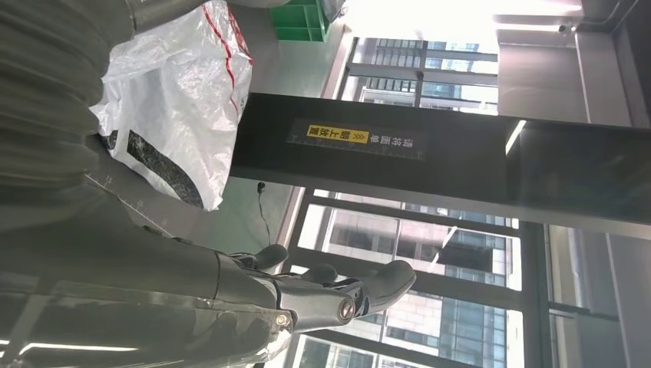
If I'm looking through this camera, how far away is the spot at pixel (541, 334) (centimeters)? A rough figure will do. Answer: 256
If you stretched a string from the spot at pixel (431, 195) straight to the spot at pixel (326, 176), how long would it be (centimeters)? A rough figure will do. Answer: 14
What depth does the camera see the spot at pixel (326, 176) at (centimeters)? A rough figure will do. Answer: 46
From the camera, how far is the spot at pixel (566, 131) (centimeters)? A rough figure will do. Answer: 43
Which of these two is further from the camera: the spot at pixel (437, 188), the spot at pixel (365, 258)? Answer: spot at pixel (365, 258)
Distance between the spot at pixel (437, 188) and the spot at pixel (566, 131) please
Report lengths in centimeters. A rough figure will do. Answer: 19
